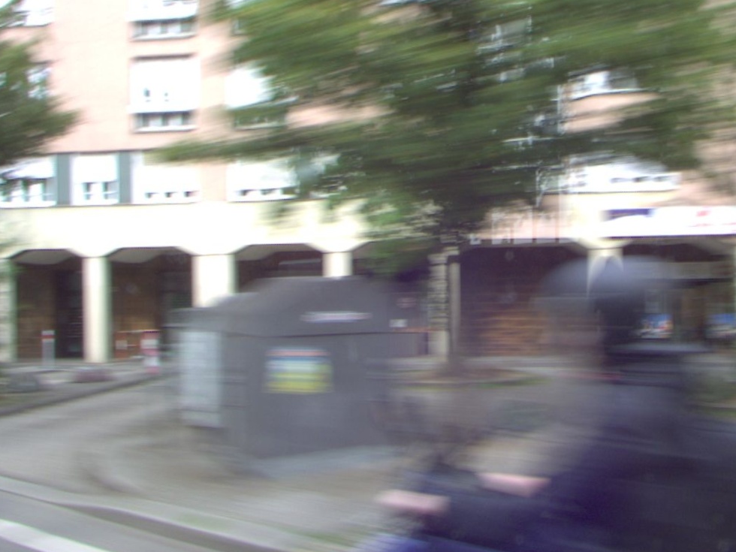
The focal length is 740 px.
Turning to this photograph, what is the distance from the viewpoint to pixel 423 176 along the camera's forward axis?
7.24 meters

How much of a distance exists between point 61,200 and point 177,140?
1865 cm

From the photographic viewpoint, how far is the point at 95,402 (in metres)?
13.7

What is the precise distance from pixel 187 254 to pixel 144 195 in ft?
9.00

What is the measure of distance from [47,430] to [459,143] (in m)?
7.02

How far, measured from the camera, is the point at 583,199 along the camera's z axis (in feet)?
67.2

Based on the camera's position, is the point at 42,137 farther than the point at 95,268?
No

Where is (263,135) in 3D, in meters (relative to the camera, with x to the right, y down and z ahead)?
(-0.90, -1.19, 6.73)

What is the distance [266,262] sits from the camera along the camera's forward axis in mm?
25068

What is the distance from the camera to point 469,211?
8049mm

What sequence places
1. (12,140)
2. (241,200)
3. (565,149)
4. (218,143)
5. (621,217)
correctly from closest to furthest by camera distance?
(218,143) < (565,149) < (12,140) < (621,217) < (241,200)

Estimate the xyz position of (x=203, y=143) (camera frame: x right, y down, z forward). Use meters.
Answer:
(-1.49, -1.18, 7.11)

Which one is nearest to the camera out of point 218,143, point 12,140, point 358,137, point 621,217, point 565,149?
point 358,137

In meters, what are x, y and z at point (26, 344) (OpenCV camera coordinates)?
(-11.69, 2.32, 26.90)

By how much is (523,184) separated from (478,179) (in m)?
1.32

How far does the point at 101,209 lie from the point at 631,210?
1583 centimetres

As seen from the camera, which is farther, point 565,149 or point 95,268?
point 95,268

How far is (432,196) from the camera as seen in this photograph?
340 inches

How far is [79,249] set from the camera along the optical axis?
23827mm

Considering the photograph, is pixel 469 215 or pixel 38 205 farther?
pixel 38 205

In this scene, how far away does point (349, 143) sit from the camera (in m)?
6.63

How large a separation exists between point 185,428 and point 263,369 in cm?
355

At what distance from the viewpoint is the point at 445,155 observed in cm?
705
